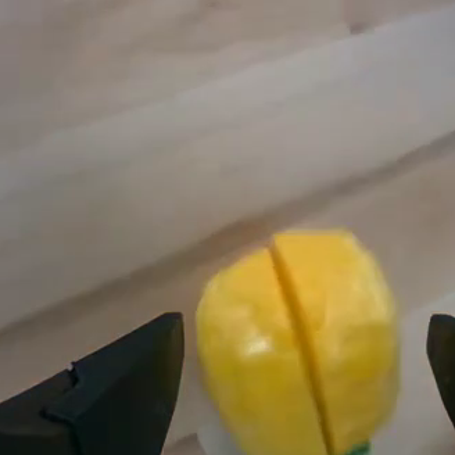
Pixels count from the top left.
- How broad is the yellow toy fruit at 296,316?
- 0.045 metres
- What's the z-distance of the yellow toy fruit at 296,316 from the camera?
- 0.092 metres
